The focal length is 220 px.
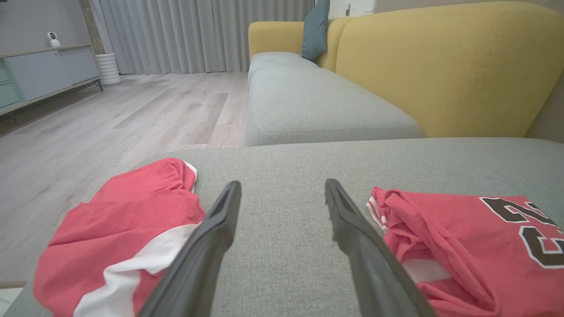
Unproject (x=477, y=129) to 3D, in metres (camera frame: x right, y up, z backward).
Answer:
(0.574, 0.115, -0.612)

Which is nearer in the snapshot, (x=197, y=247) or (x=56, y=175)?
(x=197, y=247)

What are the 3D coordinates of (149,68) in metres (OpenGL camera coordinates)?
(-2.097, 1.575, -3.328)

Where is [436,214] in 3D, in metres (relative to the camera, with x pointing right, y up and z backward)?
(0.159, -0.048, -0.217)

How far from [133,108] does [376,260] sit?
7.576 feet

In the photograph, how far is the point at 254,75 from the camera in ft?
4.47

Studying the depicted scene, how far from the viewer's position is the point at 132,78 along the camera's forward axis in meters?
3.08

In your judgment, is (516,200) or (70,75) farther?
(70,75)

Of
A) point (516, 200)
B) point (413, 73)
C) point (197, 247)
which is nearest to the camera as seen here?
point (197, 247)

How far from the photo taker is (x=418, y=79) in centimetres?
72.9

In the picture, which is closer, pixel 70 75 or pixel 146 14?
pixel 70 75

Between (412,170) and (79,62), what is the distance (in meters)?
3.03

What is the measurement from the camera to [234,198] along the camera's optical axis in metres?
0.09

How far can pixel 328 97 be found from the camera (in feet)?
2.54

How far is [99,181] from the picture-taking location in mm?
968

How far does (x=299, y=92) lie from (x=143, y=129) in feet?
3.92

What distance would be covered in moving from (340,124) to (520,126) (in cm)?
55.8

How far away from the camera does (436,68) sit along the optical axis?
2.148 ft

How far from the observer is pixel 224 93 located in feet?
7.58

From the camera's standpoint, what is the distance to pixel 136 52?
10.485 ft

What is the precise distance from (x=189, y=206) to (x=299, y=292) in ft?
0.45

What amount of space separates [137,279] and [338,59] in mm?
1621

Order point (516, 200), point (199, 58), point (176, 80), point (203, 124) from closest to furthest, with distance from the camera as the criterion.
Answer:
point (516, 200), point (203, 124), point (176, 80), point (199, 58)
